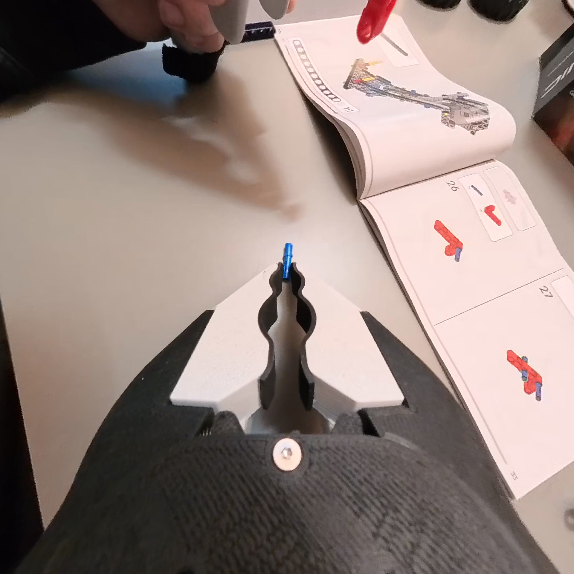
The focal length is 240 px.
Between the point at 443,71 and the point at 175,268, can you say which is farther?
the point at 443,71

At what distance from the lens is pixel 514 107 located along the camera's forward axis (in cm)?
21.8

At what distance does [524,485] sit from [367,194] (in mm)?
193

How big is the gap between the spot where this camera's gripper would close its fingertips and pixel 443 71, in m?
0.24

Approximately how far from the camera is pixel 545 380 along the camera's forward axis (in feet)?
0.49

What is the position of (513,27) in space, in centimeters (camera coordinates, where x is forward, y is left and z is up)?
(25.1, -23.6, 27.1)

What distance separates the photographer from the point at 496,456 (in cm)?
13.6

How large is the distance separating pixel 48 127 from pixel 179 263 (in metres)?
0.14

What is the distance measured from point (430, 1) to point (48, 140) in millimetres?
371

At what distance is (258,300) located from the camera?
0.10 m

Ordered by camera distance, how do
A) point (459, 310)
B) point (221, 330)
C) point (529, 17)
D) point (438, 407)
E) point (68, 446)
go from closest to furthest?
point (438, 407)
point (221, 330)
point (68, 446)
point (459, 310)
point (529, 17)

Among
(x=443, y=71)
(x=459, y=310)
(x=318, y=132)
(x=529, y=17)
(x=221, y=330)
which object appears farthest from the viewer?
(x=529, y=17)

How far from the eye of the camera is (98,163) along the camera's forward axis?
0.16 meters

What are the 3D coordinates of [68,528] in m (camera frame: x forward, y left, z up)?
(0.043, 0.039, -0.043)

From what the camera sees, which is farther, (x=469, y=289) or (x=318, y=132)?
(x=318, y=132)

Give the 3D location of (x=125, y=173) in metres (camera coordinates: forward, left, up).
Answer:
(0.163, 0.109, 0.077)

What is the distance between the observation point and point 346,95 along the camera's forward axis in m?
0.19

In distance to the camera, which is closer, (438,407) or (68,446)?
(438,407)

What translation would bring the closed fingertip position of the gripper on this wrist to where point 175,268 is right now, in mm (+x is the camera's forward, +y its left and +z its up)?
(-4, 69, -3)

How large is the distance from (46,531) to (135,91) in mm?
246

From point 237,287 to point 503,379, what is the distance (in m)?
0.17

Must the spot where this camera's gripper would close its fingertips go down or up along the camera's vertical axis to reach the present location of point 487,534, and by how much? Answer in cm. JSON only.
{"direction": "down", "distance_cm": 5.6}

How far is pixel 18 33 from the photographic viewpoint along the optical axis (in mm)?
138

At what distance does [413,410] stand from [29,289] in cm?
19.7

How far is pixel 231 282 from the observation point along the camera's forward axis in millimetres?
150

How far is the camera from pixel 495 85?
0.22m

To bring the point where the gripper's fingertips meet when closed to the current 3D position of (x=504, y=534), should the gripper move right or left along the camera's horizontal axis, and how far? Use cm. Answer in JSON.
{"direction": "right", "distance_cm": 3.8}
